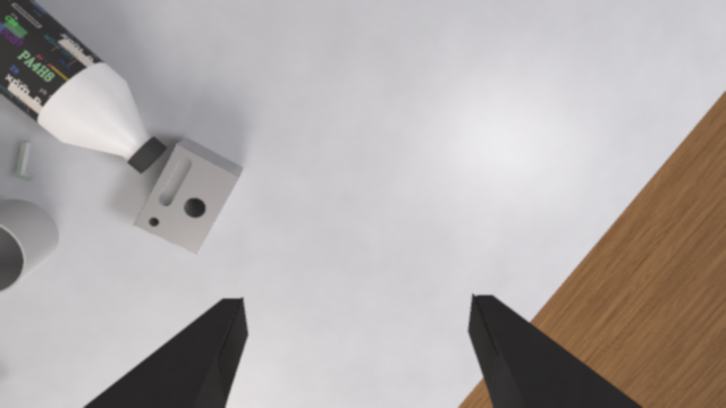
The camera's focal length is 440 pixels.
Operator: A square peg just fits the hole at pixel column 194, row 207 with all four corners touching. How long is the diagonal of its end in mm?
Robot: 18
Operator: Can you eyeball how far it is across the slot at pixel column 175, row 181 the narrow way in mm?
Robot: 10
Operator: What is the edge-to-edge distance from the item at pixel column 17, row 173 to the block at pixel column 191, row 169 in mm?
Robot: 92
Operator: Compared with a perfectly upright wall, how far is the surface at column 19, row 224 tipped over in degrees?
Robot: 1
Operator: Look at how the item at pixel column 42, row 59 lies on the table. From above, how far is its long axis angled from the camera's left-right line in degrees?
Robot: 46
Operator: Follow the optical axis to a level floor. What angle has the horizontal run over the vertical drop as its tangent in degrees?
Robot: 18
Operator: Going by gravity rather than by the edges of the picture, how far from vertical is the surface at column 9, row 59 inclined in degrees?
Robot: 89
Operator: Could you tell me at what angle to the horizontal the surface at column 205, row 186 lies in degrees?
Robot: 0
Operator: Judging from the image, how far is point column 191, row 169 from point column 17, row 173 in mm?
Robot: 150
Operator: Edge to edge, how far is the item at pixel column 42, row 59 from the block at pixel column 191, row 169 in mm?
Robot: 6
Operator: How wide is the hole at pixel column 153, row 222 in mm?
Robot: 8
